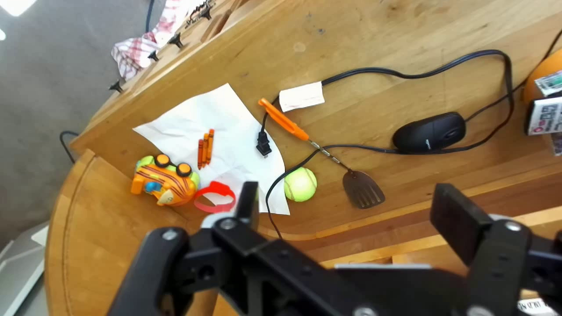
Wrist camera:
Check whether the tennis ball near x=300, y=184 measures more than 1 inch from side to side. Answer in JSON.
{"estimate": true}

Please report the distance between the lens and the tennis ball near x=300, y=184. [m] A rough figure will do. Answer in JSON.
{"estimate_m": 0.57}

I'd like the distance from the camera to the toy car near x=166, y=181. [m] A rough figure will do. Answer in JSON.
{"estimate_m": 0.61}

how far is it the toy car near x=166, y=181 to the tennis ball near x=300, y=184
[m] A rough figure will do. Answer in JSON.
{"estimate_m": 0.25}

